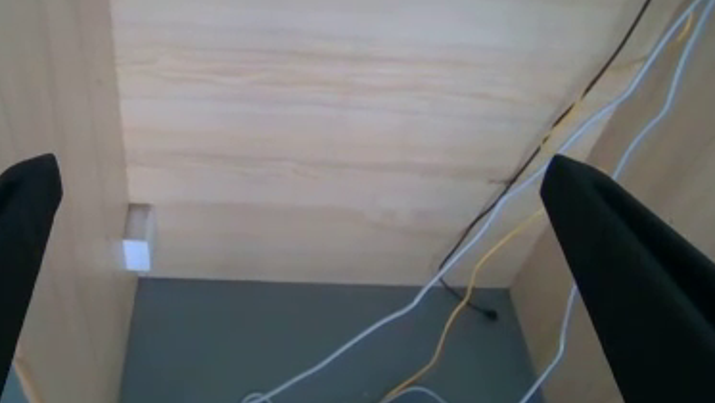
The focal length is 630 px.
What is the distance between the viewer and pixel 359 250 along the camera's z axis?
3.909 ft

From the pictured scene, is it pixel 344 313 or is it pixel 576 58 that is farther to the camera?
pixel 344 313

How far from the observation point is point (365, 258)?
1.21m

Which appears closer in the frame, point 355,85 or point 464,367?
point 355,85

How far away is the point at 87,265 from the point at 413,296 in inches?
27.16

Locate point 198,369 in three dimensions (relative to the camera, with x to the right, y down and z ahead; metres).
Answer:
(-0.270, 0.286, 1.080)

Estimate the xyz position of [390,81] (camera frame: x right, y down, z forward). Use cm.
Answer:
(4.3, -16.6, 93.3)

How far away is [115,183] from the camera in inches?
34.48

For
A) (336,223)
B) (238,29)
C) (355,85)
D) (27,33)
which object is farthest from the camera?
(336,223)

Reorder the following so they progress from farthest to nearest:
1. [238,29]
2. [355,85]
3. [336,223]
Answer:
[336,223] > [355,85] > [238,29]

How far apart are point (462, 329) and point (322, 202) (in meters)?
0.37

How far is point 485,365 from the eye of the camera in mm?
1206

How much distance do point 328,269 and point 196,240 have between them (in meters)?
0.26

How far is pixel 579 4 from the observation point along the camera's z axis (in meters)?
0.90

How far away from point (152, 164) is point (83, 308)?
328 millimetres

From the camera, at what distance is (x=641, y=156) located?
984 mm

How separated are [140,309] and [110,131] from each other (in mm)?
418

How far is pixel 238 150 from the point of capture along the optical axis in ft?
3.22

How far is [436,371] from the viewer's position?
117.7 cm

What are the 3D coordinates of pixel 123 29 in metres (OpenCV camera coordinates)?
(-0.300, -0.220, 0.806)

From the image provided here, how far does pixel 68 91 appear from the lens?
0.58 m

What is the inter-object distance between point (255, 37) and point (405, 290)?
607 mm
